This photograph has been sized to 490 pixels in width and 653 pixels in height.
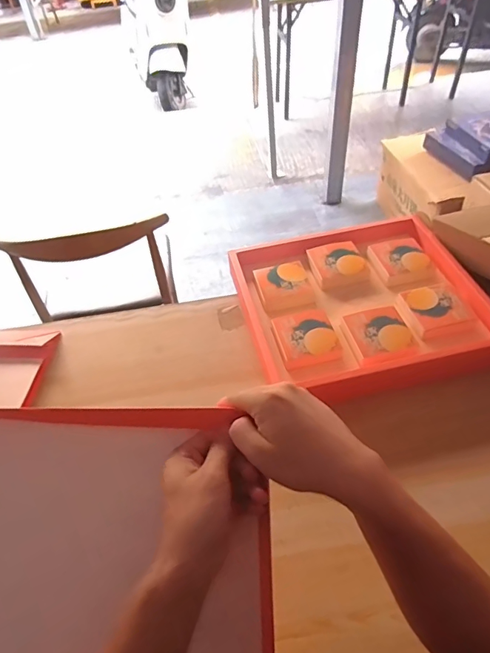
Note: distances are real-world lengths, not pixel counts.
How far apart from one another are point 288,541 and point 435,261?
0.535m

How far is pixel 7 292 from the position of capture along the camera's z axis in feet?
6.716

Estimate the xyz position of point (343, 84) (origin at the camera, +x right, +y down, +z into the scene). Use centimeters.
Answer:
(41.9, -104.3, 196.4)

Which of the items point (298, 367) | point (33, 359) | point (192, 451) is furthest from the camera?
point (33, 359)

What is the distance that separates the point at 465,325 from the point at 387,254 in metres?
0.179

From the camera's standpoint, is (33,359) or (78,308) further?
(78,308)

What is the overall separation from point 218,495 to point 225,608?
14.0 cm

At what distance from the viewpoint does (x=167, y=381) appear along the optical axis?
0.712 m

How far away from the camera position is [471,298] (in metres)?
0.708

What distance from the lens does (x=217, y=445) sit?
404mm

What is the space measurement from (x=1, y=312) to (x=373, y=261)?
1.787 m

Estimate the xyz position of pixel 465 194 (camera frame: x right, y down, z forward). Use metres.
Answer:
(0.804, -0.483, 1.670)

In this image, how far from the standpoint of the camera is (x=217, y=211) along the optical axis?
95.23 inches

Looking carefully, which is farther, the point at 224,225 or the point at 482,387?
the point at 224,225

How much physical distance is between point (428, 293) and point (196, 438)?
1.562ft

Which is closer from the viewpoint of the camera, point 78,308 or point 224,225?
point 78,308

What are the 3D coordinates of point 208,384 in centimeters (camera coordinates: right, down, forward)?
(-5.9, 9.3, 69.7)

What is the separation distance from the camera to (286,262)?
2.624 feet

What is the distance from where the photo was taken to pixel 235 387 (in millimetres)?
666

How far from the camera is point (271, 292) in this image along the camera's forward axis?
2.416 ft

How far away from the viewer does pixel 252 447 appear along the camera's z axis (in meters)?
0.370

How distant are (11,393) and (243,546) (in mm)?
444

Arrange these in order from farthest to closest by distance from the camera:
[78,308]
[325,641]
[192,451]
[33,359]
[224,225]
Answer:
[224,225], [78,308], [33,359], [325,641], [192,451]
